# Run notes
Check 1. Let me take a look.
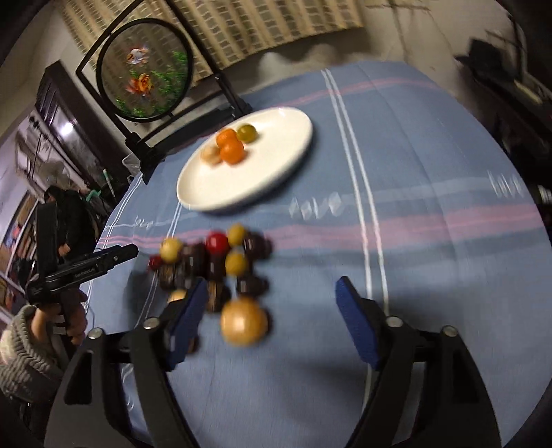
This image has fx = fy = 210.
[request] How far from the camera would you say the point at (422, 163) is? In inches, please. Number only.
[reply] 7.6
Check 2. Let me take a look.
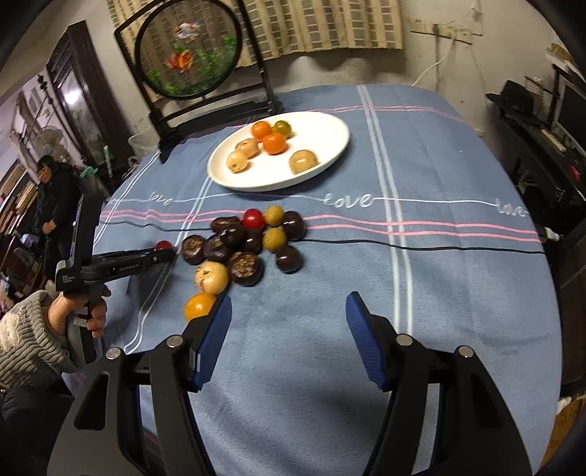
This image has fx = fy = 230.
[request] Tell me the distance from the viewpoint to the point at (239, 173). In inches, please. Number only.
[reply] 15.0
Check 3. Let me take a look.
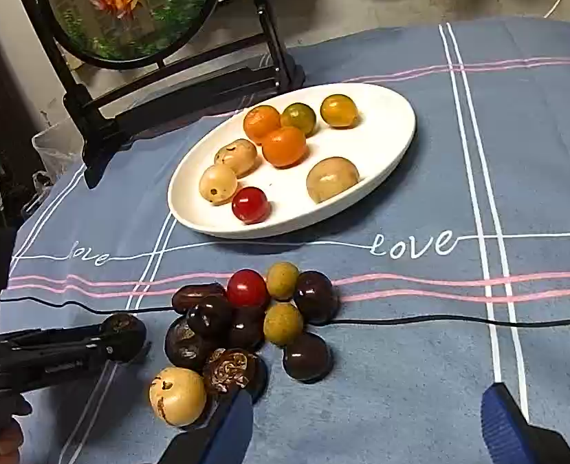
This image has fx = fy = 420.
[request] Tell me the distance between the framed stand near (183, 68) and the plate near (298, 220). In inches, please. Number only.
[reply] 14.7
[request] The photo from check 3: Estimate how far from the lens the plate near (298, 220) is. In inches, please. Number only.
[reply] 12.7
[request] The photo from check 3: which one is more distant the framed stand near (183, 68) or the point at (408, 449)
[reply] framed stand near (183, 68)
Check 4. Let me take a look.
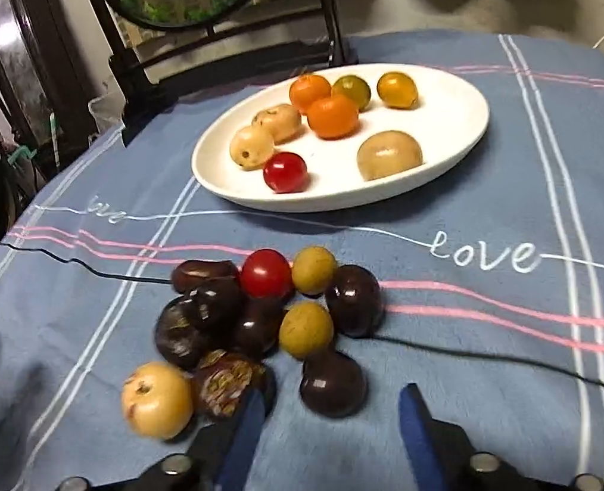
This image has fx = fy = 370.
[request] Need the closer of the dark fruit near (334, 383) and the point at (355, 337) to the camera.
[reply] dark fruit near (334, 383)
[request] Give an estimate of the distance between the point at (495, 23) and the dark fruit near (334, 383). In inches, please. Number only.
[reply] 42.7
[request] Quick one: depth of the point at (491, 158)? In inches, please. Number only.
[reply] 9.6
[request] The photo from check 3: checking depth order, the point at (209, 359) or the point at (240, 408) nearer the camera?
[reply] point at (240, 408)
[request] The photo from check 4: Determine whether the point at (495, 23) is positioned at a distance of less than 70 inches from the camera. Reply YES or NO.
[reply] YES.
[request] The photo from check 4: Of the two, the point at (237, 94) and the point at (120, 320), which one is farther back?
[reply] point at (237, 94)
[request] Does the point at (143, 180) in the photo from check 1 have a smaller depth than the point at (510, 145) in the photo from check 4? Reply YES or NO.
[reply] NO.
